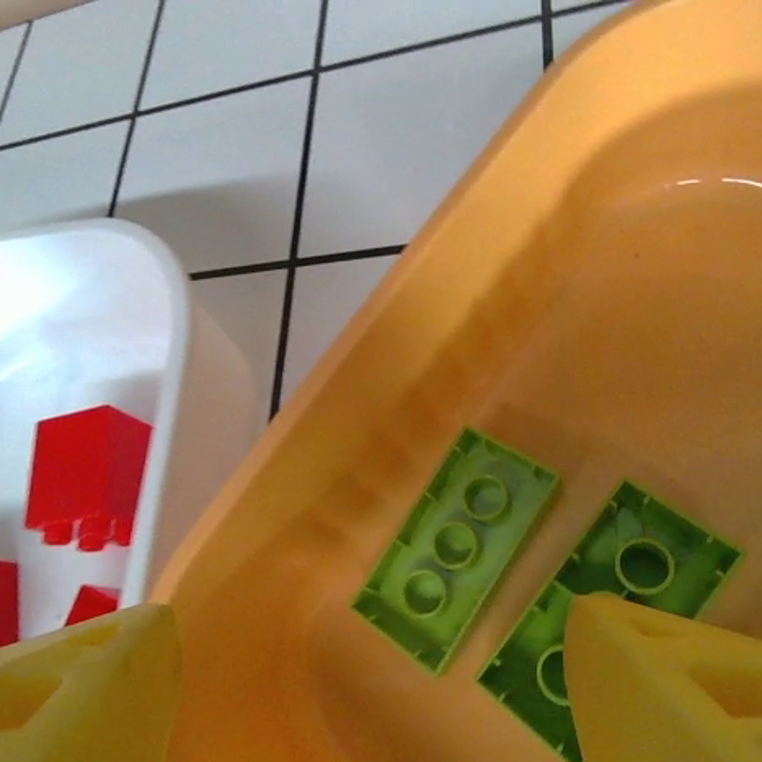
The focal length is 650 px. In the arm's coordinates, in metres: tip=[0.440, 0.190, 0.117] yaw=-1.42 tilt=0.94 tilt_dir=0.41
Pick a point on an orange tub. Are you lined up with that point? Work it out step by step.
Orange tub: at (681, 327)
Going straight down, the gripper lands at: (473, 659)
Gap right in the picture ≈ 0.068 m
Gap up in the picture ≈ 0.091 m
Picture right, in the arm's axes = (cos(yaw), sin(yaw)) = (cos(-1.42), sin(-1.42)) = (0.150, -0.989)
Picture up, in the arm's axes = (-sin(yaw), cos(yaw)) = (0.989, 0.150)
Move = gap right · picture right + gap up · picture up = 0.068 · (0.150, -0.989) + 0.091 · (0.989, 0.150) = (0.100, -0.054) m
Goal = tip + move = (0.440, 0.190) + (0.100, -0.054) = (0.540, 0.136) m
Distance to move = √(0.100² + (-0.054)²) = 0.114 m
Lined up (within 0.02 m)? 0.114 ≥ 0.02, so no
